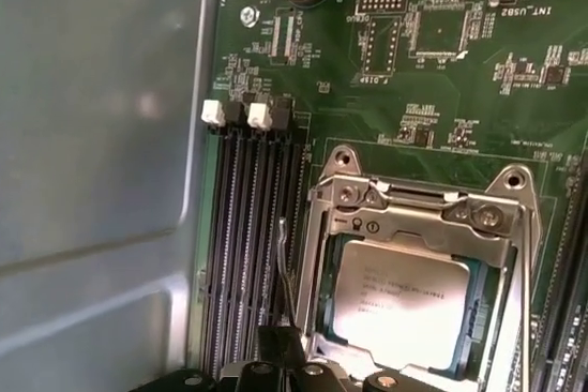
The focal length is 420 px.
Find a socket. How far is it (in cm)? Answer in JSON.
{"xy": [415, 270], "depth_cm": 14.3}
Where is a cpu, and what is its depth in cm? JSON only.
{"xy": [402, 308], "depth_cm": 14.6}
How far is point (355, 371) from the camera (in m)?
0.158
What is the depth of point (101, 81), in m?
0.135
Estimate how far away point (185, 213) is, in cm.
18.6
